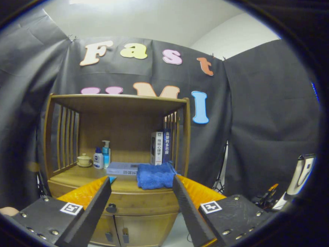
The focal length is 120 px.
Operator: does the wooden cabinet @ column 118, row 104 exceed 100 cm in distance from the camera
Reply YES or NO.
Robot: NO
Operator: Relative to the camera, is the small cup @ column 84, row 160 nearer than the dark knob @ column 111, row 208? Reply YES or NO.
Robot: NO
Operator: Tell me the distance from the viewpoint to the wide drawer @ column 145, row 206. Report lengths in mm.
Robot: Close to 344 mm.
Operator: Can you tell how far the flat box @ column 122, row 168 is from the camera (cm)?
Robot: Roughly 54.3 cm.
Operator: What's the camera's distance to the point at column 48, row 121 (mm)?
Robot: 318 mm, roughly.
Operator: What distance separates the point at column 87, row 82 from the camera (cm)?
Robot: About 79.0 cm.
